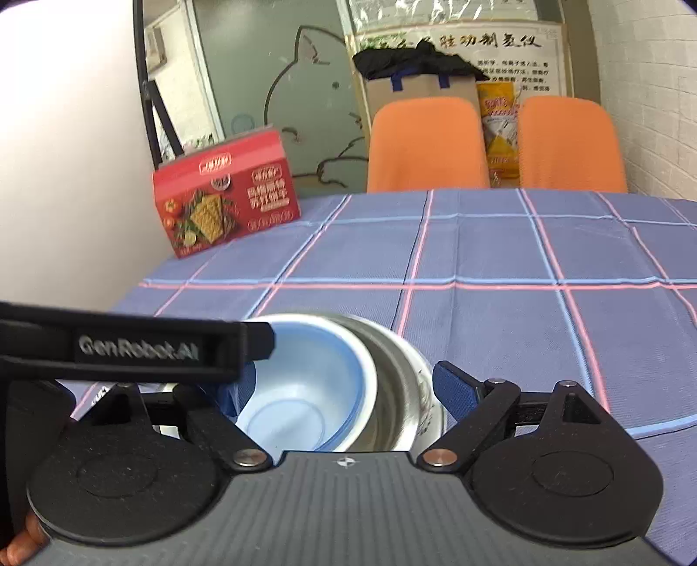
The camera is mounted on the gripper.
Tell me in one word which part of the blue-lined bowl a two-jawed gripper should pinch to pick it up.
Rim
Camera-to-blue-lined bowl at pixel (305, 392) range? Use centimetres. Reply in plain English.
In this image, the depth of the blue-lined bowl at pixel (305, 392) is roughly 19.5 cm.
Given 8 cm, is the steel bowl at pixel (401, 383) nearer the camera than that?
no
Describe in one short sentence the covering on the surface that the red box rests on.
It is a blue cloth crossed by pink and light blue lines.
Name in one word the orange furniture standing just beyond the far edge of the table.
Chairs
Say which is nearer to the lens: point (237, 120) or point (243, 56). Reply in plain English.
Between point (237, 120) and point (243, 56), the one closer to the camera is point (243, 56).
